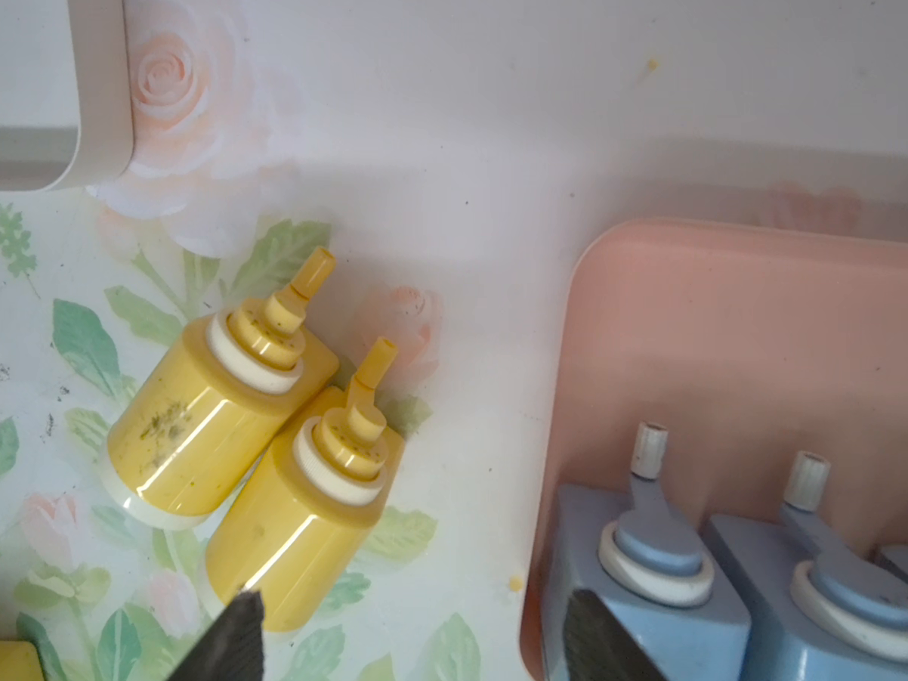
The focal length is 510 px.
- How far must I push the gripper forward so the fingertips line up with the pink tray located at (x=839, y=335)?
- About 0.122 m along the axis.
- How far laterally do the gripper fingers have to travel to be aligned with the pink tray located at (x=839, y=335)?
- Approximately 0.173 m right.
